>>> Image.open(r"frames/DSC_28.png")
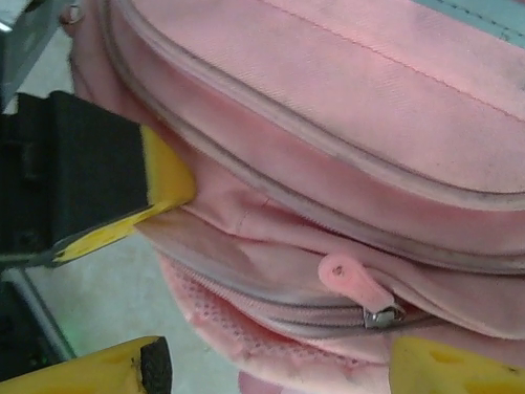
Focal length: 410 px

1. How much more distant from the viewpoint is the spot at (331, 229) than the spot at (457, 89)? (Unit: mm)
34 mm
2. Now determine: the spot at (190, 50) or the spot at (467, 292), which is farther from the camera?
the spot at (190, 50)
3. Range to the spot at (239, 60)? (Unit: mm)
155 mm
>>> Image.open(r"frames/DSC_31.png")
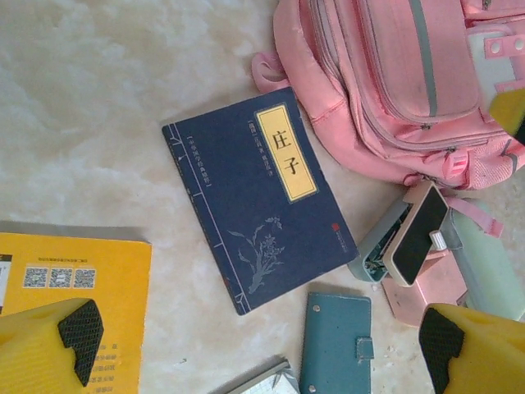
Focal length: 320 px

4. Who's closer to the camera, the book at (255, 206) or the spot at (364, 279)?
the book at (255, 206)
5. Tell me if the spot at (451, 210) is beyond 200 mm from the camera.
yes
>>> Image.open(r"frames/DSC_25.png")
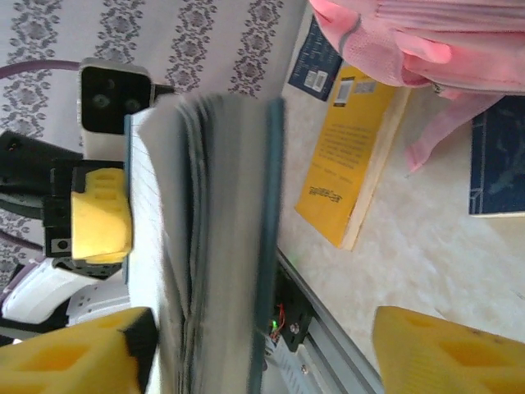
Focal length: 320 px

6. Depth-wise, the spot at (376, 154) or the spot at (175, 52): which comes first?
the spot at (376, 154)
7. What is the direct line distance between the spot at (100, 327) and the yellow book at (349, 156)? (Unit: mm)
339 mm
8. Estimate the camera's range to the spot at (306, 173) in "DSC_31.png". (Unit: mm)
323 mm
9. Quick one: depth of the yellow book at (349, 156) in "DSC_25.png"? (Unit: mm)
375 mm
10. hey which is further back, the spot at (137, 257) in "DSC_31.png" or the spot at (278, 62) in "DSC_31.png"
the spot at (278, 62) in "DSC_31.png"
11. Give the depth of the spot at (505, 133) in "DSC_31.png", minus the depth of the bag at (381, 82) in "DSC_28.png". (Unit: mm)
275 mm
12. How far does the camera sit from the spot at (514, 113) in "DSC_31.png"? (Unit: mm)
220 mm
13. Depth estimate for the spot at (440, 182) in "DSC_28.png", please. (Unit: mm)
130 mm
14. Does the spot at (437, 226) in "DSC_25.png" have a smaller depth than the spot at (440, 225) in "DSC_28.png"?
no
